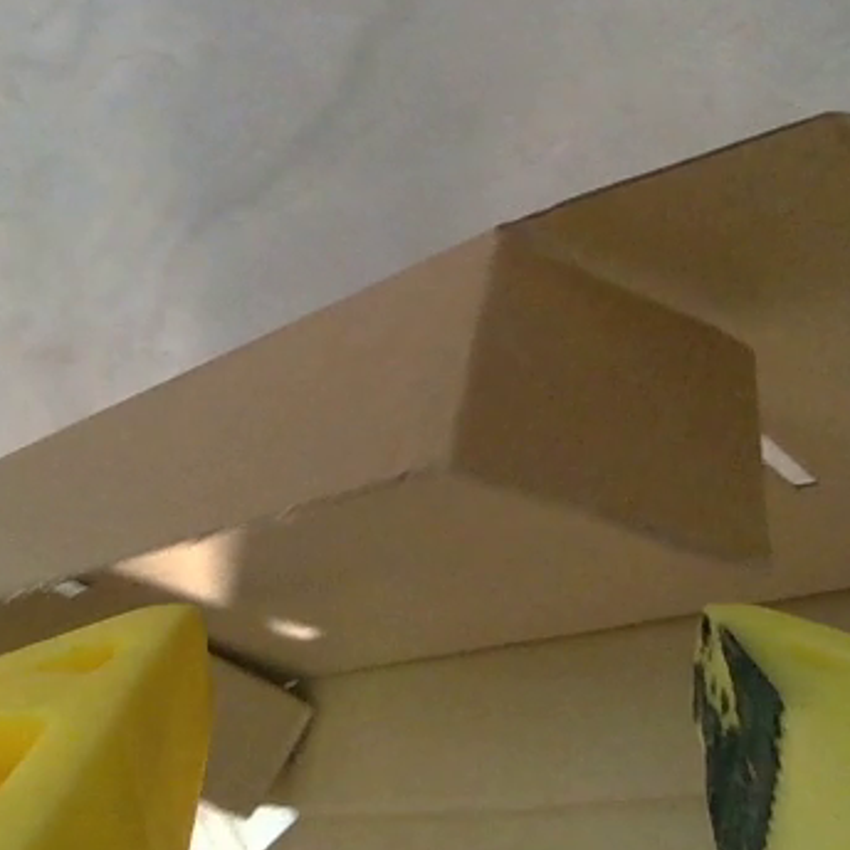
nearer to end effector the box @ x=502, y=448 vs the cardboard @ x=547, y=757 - The box
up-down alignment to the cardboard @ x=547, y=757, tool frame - Down by 14.1 cm
